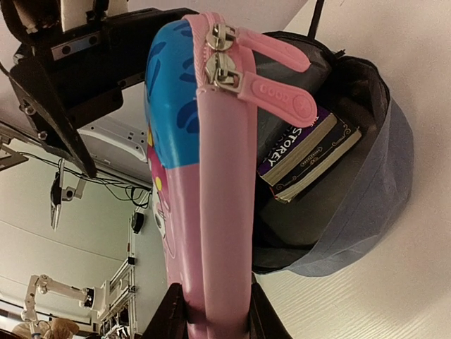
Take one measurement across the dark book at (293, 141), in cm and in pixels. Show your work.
Physical size: about 4.5 cm
Endpoints: (284, 133), (307, 155)
Apparent size = sqrt((307 - 284)^2 + (155 - 133)^2) = 32 px
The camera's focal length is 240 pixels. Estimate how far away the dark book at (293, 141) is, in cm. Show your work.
Distance = focal length * physical size / apparent size = 240 * 4.5 / 32 = 33.8 cm
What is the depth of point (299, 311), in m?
0.290
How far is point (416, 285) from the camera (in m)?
0.182
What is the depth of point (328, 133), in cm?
30.7
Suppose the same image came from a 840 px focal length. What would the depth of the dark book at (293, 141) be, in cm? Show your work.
Distance = focal length * physical size / apparent size = 840 * 4.5 / 32 = 118.1 cm
